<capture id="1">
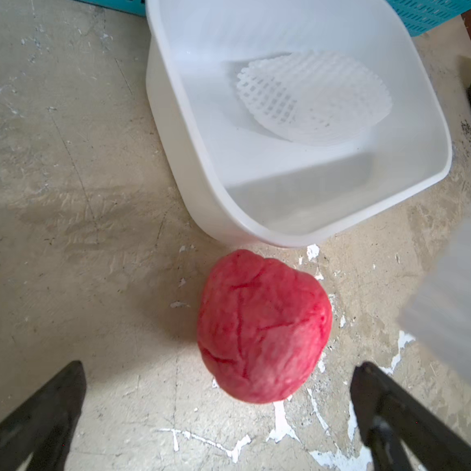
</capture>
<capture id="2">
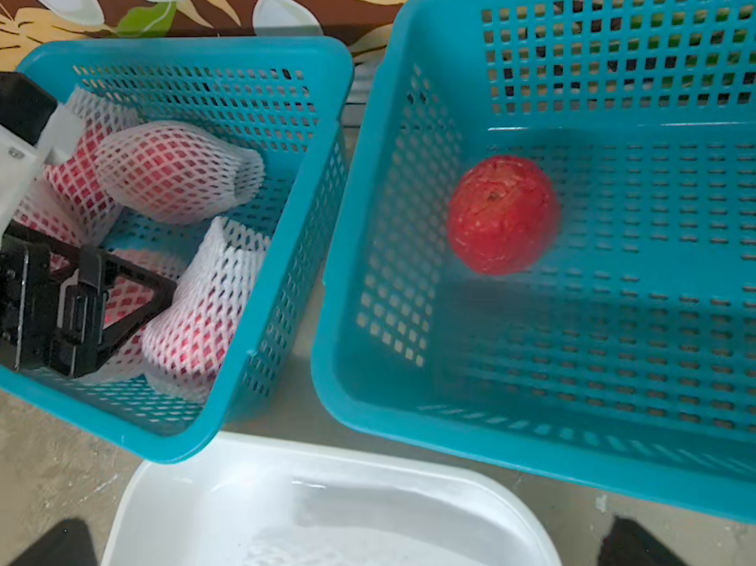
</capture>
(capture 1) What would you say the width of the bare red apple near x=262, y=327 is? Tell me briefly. Around 61 mm across.
